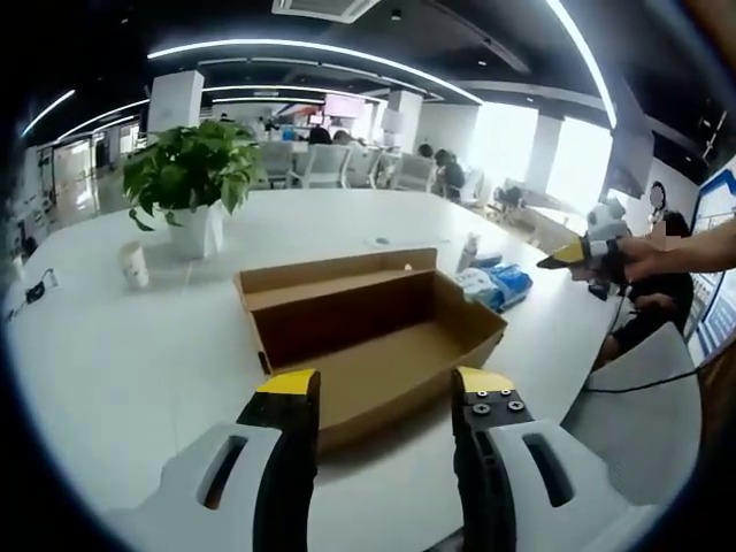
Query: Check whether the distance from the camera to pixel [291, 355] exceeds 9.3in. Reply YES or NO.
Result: YES.
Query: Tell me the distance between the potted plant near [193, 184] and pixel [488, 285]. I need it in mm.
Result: Roughly 586mm.
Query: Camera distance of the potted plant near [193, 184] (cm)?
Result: Roughly 34.3cm.
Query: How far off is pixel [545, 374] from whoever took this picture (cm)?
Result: Roughly 32.2cm.
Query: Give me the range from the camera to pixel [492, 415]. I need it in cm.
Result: Roughly 6.4cm.
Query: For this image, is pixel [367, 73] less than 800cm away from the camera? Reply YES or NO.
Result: YES.
